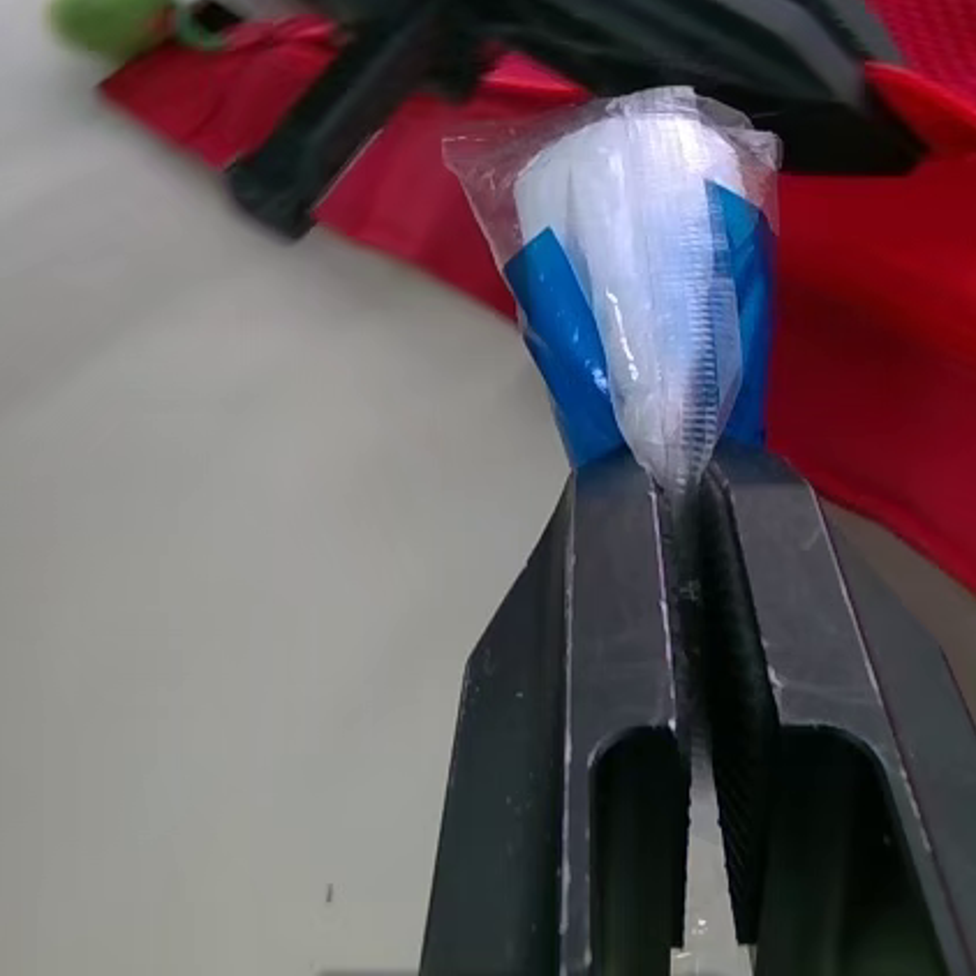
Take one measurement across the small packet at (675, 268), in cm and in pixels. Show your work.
Actual size ≈ 3.2 cm
Edges: (523, 331), (771, 229)
Size in pixels = √((771 − 523)² + (331 − 229)²) = 268 px
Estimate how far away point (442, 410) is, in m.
0.186
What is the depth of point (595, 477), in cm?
8.3
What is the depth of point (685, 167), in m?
0.102
